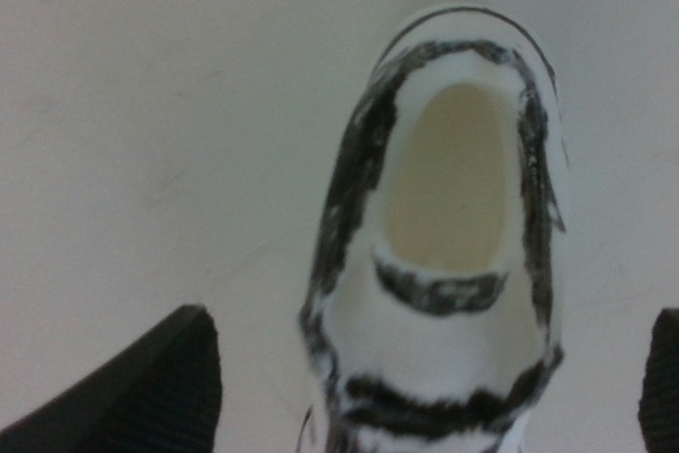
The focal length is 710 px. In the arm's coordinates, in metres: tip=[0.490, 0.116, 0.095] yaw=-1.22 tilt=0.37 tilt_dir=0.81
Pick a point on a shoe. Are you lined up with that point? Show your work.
Shoe: at (431, 309)
Spot straight below the gripper: (438, 339)
Gap right in the picture: about -0.001 m
Gap up in the picture: about 0.005 m
Picture right, in the arm's axes = (cos(yaw), sin(yaw)) = (cos(-1.22), sin(-1.22)) = (0.344, -0.939)
Picture up, in the arm's axes = (-sin(yaw), cos(yaw)) = (0.939, 0.344)
Move = gap right * picture right + gap up * picture up = -0.001 * (0.344, -0.939) + 0.005 * (0.939, 0.344) = (0.004, 0.003) m
Goal = tip + move = (0.490, 0.116) + (0.004, 0.003) = (0.494, 0.119) m
Length of the move = sqrt(0.004^2 + 0.003^2) = 0.005 m
Lined up (within 0.02 m)? 0.005 < 0.02, so yes
